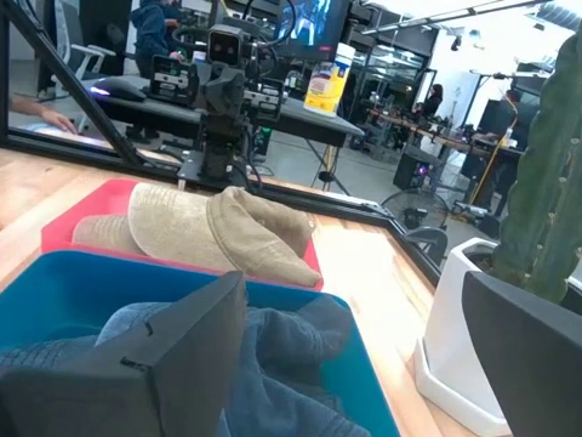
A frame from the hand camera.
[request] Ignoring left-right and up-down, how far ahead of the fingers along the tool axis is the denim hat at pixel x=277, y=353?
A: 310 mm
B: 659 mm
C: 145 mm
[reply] C
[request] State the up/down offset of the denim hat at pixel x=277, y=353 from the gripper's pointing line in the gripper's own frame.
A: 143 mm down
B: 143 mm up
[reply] A
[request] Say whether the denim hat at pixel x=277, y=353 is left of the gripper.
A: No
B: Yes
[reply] B
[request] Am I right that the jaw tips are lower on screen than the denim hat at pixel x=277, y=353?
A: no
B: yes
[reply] A
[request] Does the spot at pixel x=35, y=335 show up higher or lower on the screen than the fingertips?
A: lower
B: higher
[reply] A
